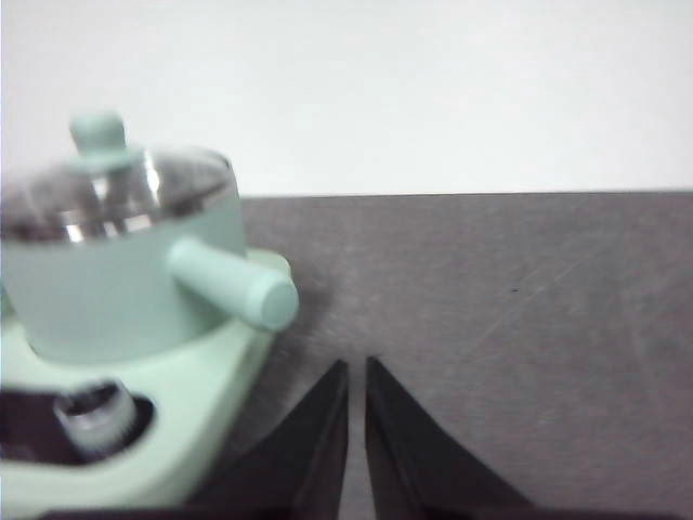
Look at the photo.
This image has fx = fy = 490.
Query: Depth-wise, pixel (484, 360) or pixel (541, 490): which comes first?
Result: Pixel (541, 490).
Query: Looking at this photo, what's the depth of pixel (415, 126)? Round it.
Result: 68 centimeters.
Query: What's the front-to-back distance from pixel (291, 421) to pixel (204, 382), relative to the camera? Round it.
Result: 19 centimeters.
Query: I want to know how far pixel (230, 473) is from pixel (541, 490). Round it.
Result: 24 centimeters.
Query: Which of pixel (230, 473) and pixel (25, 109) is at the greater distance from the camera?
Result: Pixel (25, 109).
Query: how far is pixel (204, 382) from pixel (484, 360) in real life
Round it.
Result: 20 centimeters.
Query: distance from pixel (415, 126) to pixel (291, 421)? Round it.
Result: 64 centimeters.
